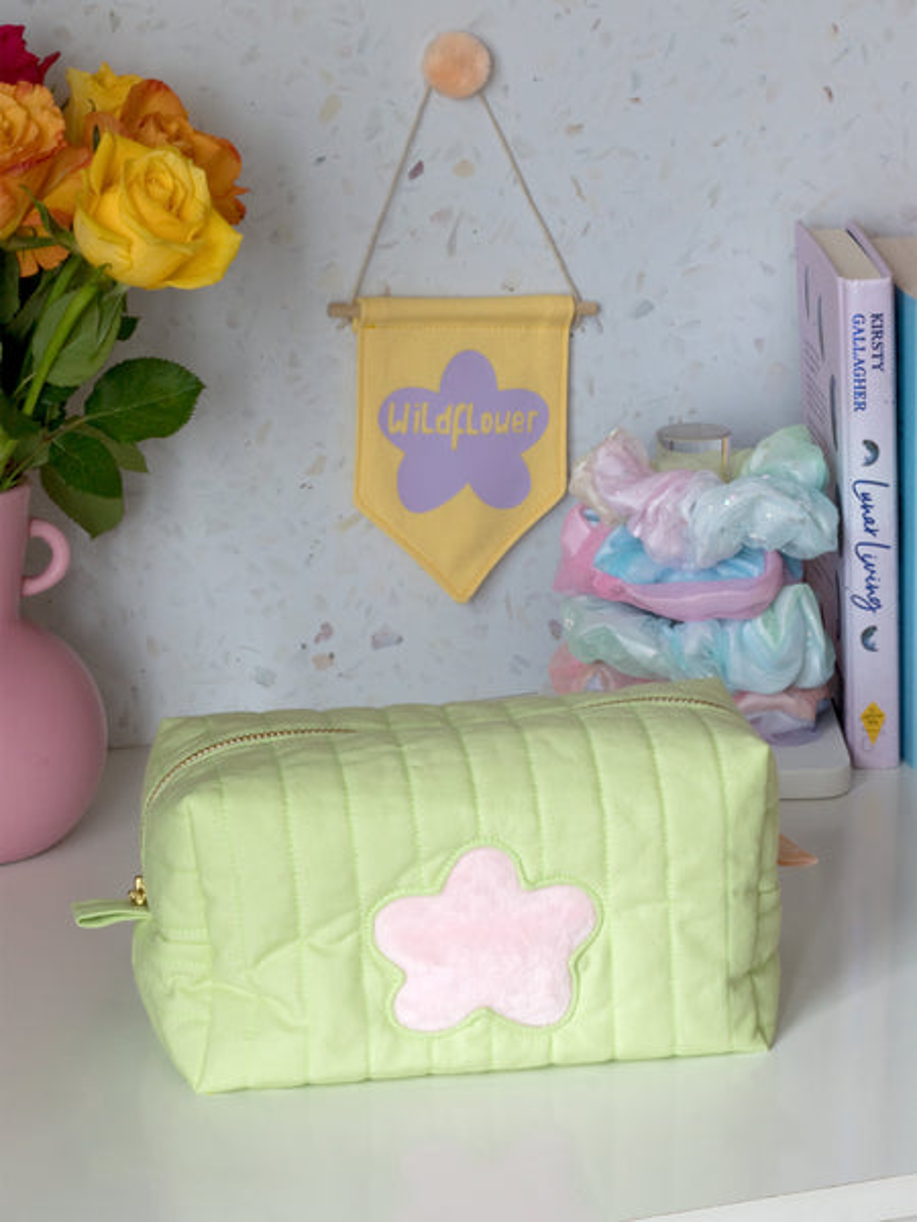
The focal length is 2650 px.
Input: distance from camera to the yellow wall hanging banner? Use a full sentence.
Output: From the viewpoint of this photo, the yellow wall hanging banner is 119.4 cm away.
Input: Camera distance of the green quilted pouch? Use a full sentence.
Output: The distance from the camera to the green quilted pouch comes out to 91.4 cm.
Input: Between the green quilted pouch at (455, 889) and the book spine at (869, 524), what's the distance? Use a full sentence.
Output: Taking depth into account, the green quilted pouch at (455, 889) and the book spine at (869, 524) are 32.0 cm apart.
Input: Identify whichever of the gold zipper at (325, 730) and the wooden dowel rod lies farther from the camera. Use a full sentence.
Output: Seen from the camera, of the gold zipper at (325, 730) and the wooden dowel rod the further one is the wooden dowel rod.
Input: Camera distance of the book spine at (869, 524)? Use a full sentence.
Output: The book spine at (869, 524) is at a depth of 114.4 cm.
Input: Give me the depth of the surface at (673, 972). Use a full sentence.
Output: The range from the camera to the surface at (673, 972) is 93.4 cm.
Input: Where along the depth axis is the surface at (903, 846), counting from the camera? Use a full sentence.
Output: The picture puts the surface at (903, 846) at a depth of 109.7 cm.
